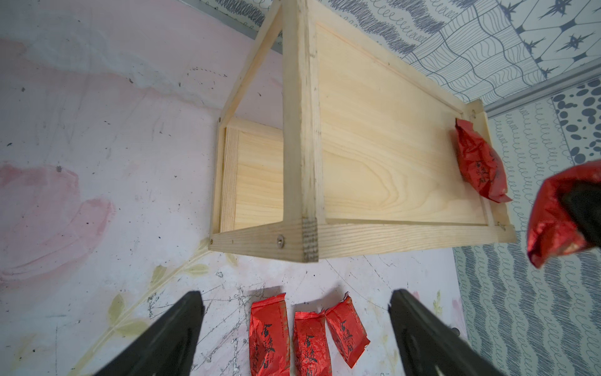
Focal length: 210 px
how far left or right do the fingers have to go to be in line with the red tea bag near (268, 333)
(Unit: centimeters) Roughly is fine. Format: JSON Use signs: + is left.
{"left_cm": 4}
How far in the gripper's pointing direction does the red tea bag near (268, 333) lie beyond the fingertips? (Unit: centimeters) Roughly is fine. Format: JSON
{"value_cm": 10}
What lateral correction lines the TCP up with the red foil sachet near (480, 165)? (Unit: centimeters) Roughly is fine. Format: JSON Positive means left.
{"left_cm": -21}
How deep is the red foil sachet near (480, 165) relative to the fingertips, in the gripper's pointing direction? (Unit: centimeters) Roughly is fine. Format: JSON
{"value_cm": 15}
